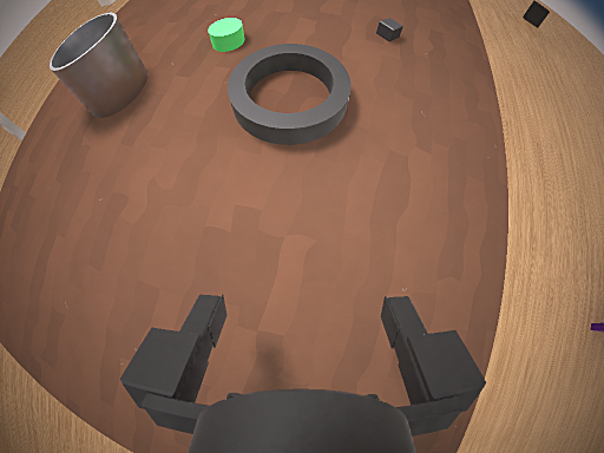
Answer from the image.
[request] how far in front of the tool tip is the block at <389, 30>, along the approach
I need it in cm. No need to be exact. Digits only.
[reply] 20
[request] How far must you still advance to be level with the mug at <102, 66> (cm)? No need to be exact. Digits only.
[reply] 11
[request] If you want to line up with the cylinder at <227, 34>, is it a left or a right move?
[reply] left
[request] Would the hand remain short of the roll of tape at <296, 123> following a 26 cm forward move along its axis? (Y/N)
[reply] N
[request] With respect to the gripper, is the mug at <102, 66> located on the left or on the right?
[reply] left
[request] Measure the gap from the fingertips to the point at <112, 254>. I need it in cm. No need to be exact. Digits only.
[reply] 17
